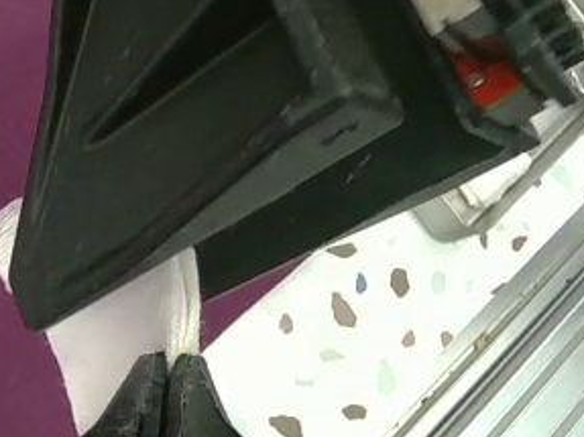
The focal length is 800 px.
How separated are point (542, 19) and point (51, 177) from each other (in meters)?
0.083

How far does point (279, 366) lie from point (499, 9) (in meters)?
0.310

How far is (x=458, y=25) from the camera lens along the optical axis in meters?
0.108

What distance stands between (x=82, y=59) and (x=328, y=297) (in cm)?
30.1

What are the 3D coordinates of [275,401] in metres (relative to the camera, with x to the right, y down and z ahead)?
(-0.009, 0.091, 0.393)

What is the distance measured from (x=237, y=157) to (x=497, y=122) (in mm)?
60

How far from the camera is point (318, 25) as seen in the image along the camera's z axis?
0.095 metres

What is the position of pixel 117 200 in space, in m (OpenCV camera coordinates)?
(-0.028, -0.003, 0.126)

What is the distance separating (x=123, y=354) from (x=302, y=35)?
3.50 inches

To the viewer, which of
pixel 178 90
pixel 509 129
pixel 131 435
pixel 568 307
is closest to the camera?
pixel 131 435

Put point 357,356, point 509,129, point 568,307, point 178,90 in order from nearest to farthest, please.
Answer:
point 178,90 < point 509,129 < point 357,356 < point 568,307

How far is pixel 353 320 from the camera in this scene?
0.421 meters

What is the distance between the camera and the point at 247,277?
0.609 feet

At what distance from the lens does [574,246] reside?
49.8 centimetres

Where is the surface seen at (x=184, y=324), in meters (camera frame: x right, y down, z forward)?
(-0.021, 0.020, 0.152)

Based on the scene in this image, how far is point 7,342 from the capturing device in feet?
1.112

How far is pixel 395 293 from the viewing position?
436 millimetres

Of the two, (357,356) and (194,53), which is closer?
(194,53)

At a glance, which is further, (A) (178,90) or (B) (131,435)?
(A) (178,90)

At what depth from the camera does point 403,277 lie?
0.440 m

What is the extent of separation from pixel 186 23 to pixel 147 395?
55mm

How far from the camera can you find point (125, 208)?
12.5cm

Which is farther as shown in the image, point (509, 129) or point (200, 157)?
point (509, 129)
